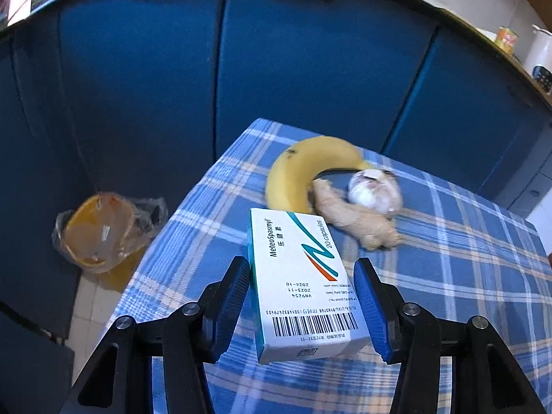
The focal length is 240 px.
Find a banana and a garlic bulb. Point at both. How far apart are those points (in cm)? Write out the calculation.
Banana: pixel (298, 171), depth ≈ 20.7 cm
Garlic bulb: pixel (374, 189), depth ≈ 21.4 cm
Offset in the image plane ≈ 7.1 cm
Depth offset = 21.4 - 20.7 = 0.7 cm
Total distance = √(offset in the image plane² + depth offset²) = √(7.1² + 0.7²) = 7.1 cm
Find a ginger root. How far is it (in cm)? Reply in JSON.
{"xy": [356, 218], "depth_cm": 19.9}
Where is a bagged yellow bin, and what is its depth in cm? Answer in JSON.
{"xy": [102, 233], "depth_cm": 39.1}
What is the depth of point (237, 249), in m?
0.176
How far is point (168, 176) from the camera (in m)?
0.513
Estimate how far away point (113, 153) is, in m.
0.437
